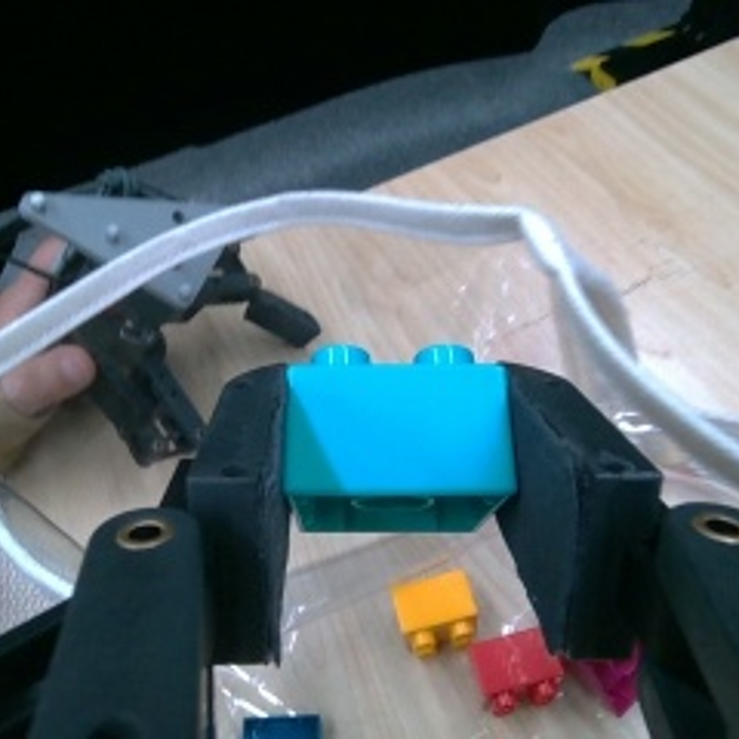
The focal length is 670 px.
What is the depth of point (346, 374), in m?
0.096
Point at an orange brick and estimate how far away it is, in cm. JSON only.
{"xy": [438, 611], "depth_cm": 26.4}
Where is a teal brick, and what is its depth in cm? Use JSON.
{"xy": [392, 441], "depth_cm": 9.2}
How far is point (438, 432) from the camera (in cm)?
9.3
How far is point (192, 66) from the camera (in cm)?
122.7
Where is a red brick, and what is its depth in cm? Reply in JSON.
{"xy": [515, 666], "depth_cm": 25.0}
